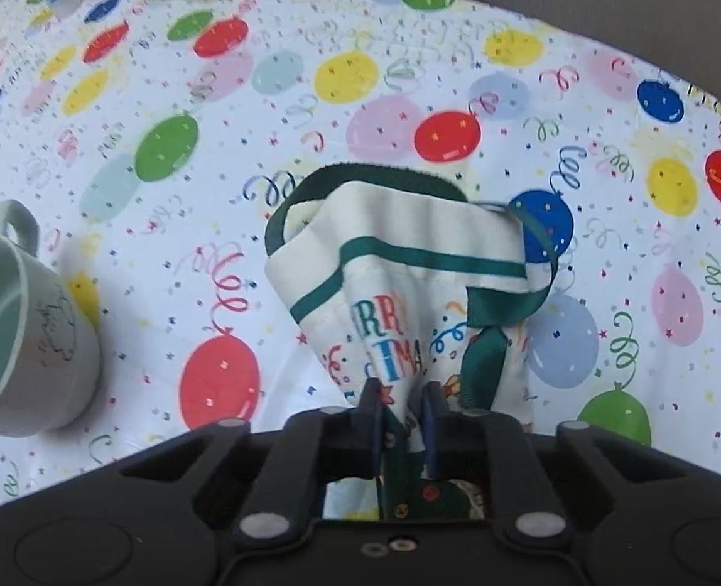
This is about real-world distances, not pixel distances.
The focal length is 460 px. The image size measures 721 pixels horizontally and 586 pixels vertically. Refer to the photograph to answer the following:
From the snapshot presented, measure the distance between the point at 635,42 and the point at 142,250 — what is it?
3.591ft

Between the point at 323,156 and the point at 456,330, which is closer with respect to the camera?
the point at 456,330

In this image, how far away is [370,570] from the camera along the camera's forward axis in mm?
49

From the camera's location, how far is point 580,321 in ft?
0.685

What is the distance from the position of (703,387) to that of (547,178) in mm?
143

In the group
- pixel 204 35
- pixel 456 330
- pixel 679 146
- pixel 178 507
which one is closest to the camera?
pixel 178 507

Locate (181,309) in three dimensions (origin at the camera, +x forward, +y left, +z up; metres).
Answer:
(0.229, 0.092, -0.009)

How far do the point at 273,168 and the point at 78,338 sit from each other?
139 millimetres

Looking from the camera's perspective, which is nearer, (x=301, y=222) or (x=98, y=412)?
(x=301, y=222)

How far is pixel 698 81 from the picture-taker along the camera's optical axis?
0.829 meters

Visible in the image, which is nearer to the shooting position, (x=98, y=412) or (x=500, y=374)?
(x=500, y=374)

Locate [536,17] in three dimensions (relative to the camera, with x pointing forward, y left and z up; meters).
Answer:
(0.889, -0.392, 0.639)

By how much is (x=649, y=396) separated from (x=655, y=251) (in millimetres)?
81

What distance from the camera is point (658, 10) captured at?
2.373 feet

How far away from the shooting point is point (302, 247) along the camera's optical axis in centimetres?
16.8

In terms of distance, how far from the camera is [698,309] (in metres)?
0.204

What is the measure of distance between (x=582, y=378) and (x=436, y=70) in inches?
8.15

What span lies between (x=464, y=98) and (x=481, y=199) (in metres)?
0.075

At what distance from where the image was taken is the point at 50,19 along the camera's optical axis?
370 millimetres

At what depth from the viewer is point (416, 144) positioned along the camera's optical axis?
253 mm

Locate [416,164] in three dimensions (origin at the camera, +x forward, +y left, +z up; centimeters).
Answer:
(24.8, -3.0, 7.0)

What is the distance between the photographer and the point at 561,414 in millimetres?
194

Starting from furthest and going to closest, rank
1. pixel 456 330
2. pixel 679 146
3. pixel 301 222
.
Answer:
pixel 679 146 > pixel 301 222 > pixel 456 330
